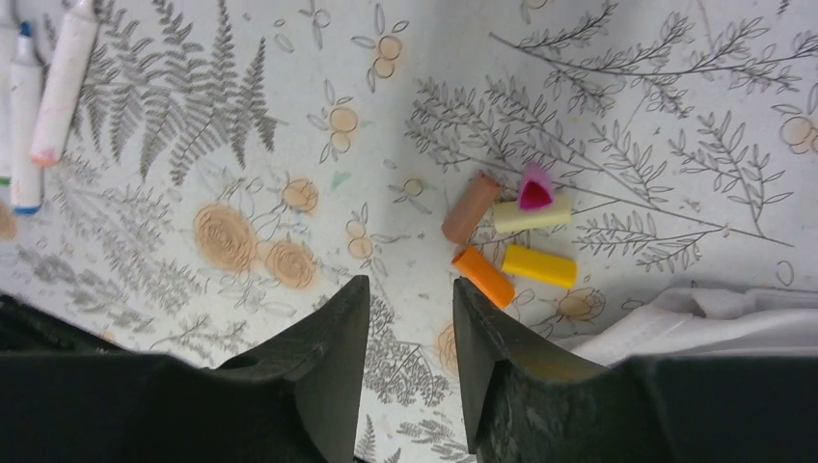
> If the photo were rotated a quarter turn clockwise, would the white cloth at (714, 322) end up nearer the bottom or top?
bottom
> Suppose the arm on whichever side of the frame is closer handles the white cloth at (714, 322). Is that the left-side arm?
no
